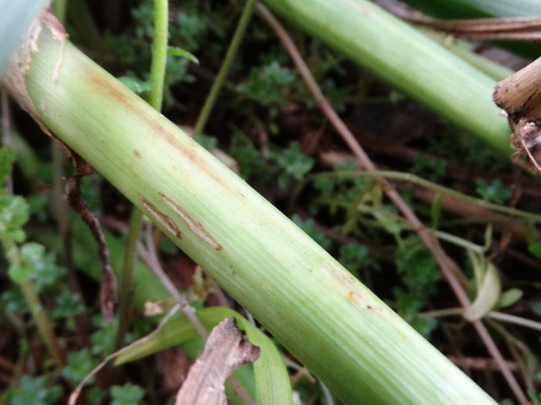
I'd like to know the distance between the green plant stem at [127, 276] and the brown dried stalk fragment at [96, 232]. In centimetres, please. 2.5 cm.
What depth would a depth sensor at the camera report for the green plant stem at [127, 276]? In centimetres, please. 24.1 cm.
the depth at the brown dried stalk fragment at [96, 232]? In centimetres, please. 22.1 cm.
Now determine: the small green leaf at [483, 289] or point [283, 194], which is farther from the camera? Point [283, 194].
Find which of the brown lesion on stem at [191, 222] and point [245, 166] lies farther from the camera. Point [245, 166].
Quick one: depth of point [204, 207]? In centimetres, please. 18.4 cm.
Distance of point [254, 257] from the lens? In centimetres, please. 18.1 cm.
